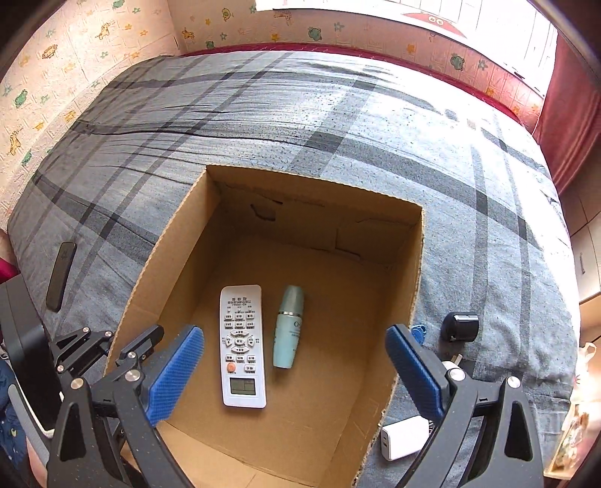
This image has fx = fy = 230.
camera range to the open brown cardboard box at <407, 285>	170 millimetres
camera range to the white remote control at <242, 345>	225 millimetres
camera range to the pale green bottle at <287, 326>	228 millimetres
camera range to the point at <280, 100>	448 millimetres
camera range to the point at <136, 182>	372 millimetres
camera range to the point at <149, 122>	480 millimetres
